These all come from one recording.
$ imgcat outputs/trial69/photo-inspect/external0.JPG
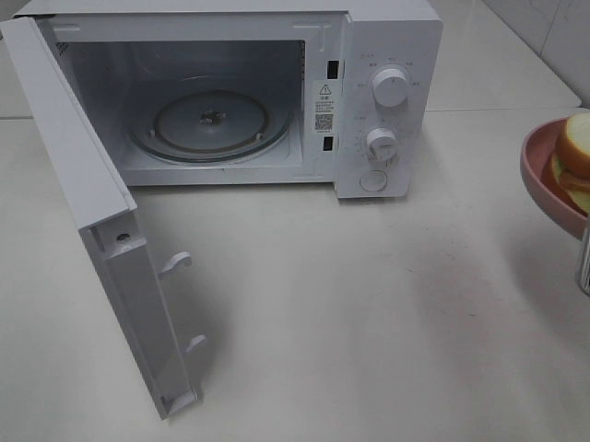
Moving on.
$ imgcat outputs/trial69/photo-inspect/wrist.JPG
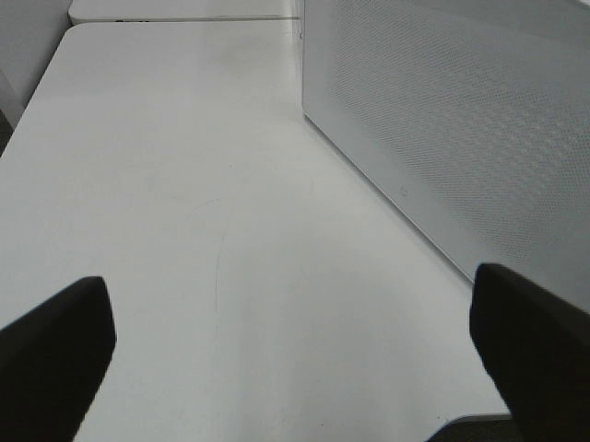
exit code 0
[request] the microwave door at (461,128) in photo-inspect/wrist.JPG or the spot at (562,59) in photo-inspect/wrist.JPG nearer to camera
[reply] the spot at (562,59) in photo-inspect/wrist.JPG
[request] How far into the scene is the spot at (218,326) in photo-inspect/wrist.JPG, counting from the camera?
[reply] around 0.381 m
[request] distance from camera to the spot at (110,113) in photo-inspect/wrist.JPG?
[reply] around 0.564 m
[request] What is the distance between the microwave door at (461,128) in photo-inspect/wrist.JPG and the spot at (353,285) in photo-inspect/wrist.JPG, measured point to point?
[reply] around 0.162 m
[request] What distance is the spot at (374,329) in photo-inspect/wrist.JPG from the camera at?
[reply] around 0.378 m
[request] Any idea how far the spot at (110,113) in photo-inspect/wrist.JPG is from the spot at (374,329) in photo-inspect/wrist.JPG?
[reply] around 0.408 m
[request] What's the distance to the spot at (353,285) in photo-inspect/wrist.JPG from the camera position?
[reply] around 0.405 m
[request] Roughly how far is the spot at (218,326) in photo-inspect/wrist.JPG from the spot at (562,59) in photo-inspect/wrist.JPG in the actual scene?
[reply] around 0.307 m
